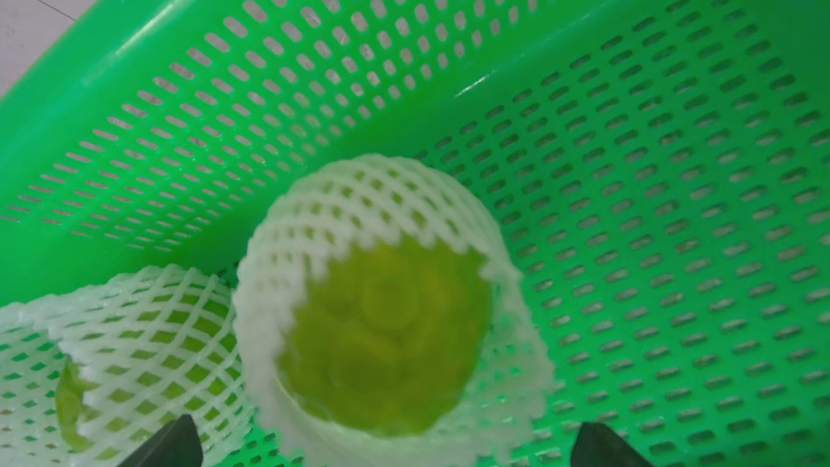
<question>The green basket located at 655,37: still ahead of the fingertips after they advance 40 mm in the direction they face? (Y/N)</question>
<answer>Y</answer>
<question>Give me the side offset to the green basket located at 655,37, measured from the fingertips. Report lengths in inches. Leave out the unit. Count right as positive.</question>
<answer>3.8</answer>
